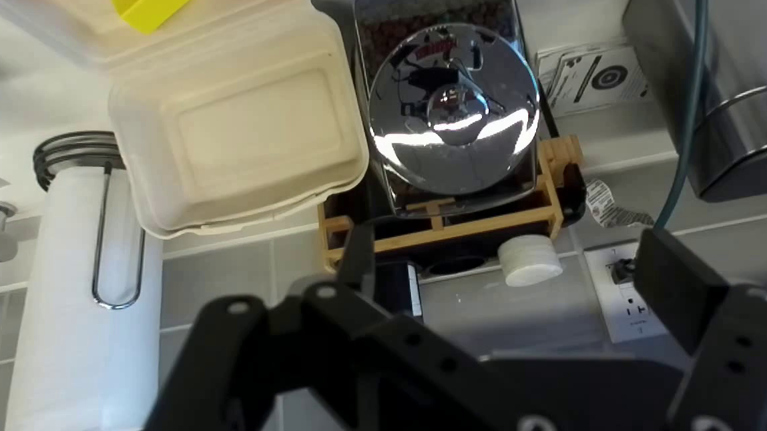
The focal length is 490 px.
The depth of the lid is 35.8 centimeters.
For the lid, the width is 12.6 centimeters.
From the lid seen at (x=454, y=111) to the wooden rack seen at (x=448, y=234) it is 18.3 centimeters.
